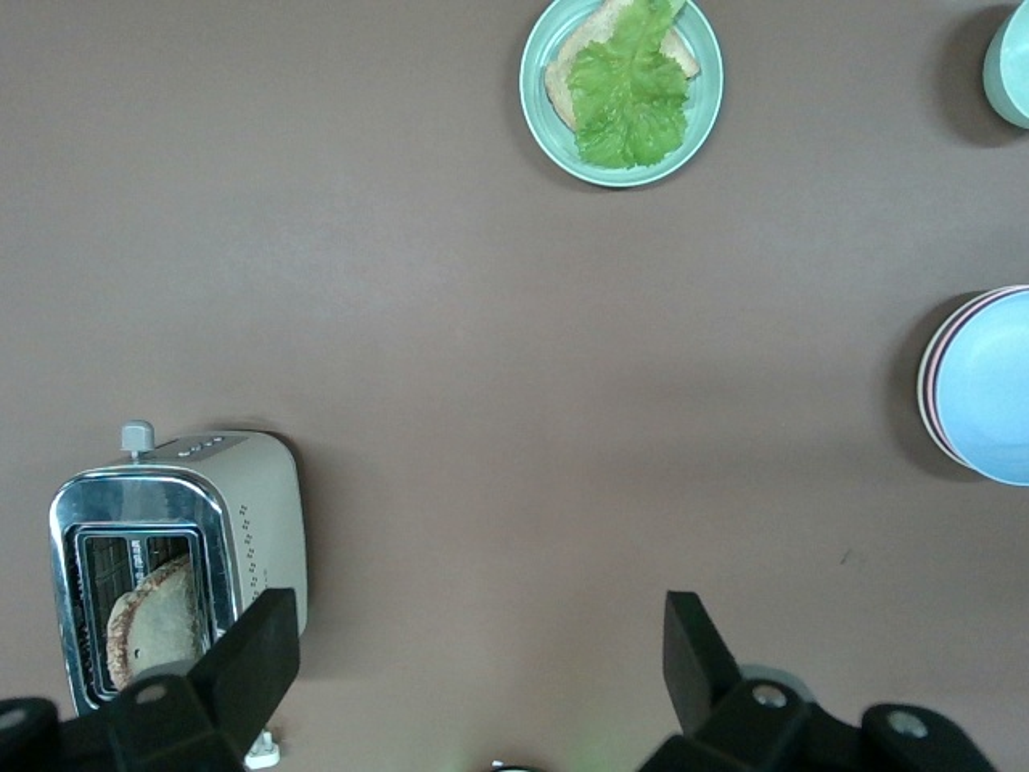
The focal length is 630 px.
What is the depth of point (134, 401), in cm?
66.6
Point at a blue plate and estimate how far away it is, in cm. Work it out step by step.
Pixel: (984, 365)
Endpoints: (982, 311), (982, 473)
Span in pixels = 473 - 311 = 162 px
True span ≈ 16.7 cm
Depth = focal length * true span / span in pixels = 630 * 16.7 / 162 = 64.9 cm
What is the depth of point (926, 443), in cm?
67.4
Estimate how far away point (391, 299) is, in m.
0.653
